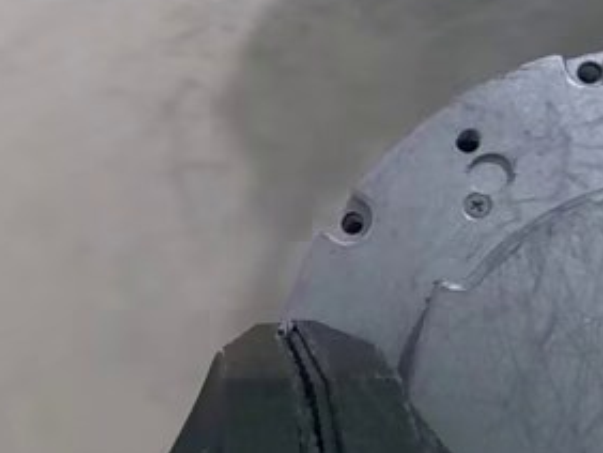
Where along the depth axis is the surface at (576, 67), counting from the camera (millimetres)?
108 millimetres
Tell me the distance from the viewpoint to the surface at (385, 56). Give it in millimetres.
169 millimetres
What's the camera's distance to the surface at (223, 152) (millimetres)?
167 millimetres
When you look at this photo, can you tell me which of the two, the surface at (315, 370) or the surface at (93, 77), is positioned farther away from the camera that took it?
The surface at (93, 77)
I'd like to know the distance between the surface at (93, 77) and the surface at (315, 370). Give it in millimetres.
125 millimetres
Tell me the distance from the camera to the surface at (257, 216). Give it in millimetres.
157 millimetres
